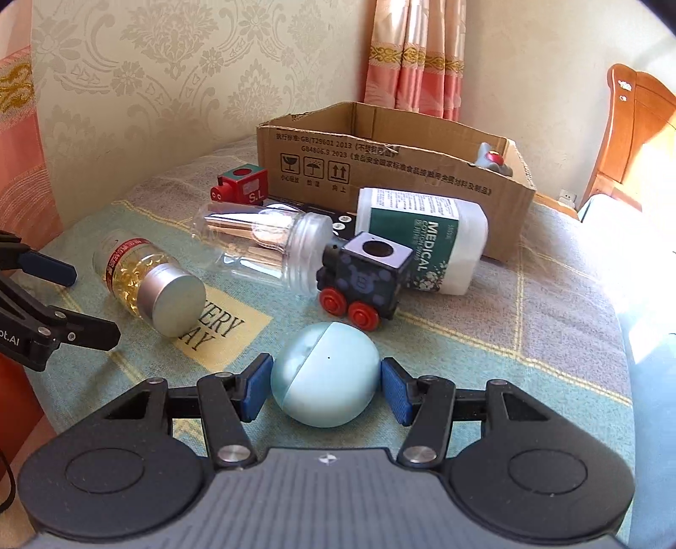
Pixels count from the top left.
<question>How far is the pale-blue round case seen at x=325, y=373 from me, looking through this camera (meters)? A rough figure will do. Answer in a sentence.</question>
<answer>The z-distance from the camera to the pale-blue round case seen at x=325, y=373 is 0.12 m.</answer>
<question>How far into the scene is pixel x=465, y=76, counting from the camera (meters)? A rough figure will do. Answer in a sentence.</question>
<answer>The estimated depth of pixel x=465, y=76 from the camera is 1.05 m.</answer>
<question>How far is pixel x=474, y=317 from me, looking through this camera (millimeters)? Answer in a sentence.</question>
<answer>From the viewpoint of this photo, pixel x=474, y=317 is 203 mm away.</answer>
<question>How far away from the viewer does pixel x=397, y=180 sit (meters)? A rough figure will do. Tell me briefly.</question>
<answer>The camera sees pixel x=397, y=180 at a depth of 0.25 m.</answer>
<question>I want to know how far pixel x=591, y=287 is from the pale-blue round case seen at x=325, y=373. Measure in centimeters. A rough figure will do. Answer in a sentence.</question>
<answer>The vector from pixel x=591, y=287 to the pale-blue round case seen at x=325, y=373 has a length of 30 cm.</answer>
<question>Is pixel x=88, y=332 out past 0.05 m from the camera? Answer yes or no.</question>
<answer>yes</answer>
